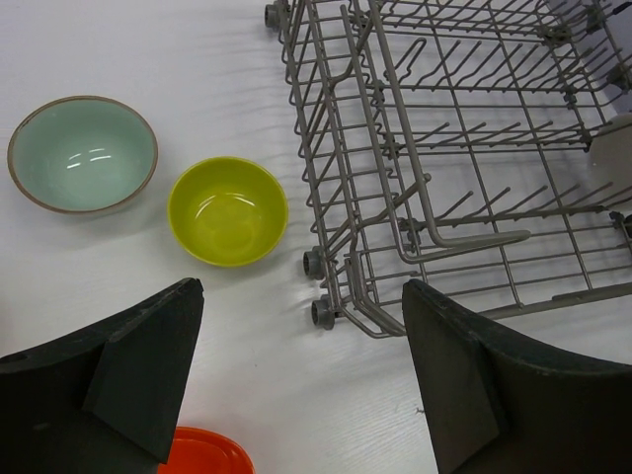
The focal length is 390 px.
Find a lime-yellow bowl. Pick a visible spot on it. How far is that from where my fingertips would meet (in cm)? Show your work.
Where the fingertips would meet: pixel (303, 284), depth ≈ 14.9 cm
Lime-yellow bowl: pixel (227, 207), depth ≈ 41.2 cm
Forward = object depth − fingertip depth = 41.2 − 14.9 = 26.3 cm
Right of the fingertips ≈ -9.1 cm
Down from the fingertips ≈ -5.3 cm
Total distance = √(forward² + right² + down²) = √(26.3² + (-9.1)² + (-5.3)²) = 28.3 cm
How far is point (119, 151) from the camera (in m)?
0.387
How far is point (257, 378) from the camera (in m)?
0.373
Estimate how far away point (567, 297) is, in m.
0.310
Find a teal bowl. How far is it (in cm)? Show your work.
Position in the image: (82, 155)
Edge pixels: (82, 96), (82, 212)
Size in the image = 212 − 96 = 116 px
Real size ≈ 10.9 cm
Distance = focal length × real size ÷ size in the image = 390 × 10.9 ÷ 116 = 36.6 cm
